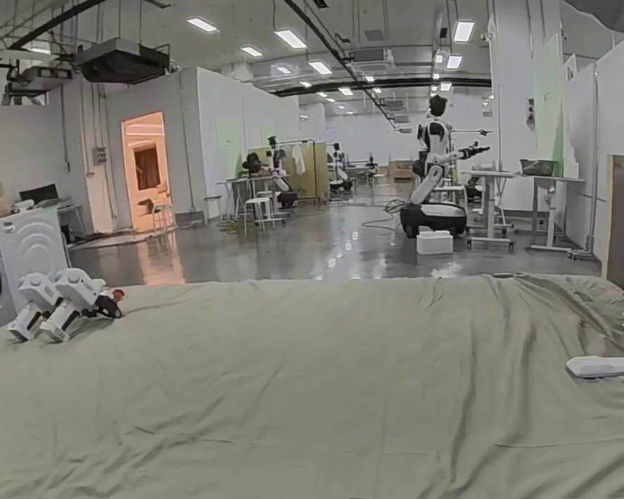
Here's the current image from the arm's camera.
Report the depth value at point (154, 277).
Options: 6.073 m | 3.938 m
-> 3.938 m
Okay, point (73, 78) versus point (473, 412): which one's closer to the camera?
Options: point (73, 78) | point (473, 412)
-> point (473, 412)
Kindly provide the distance between point (473, 412) and point (154, 277).
Options: 9.593 m | 3.899 m | 6.116 m | 15.045 m
-> 3.899 m
Tell me by how much point (127, 185) is farther from the camera than point (82, 480).
Options: 7.492 m | 14.995 m | 30.013 m
-> 7.492 m
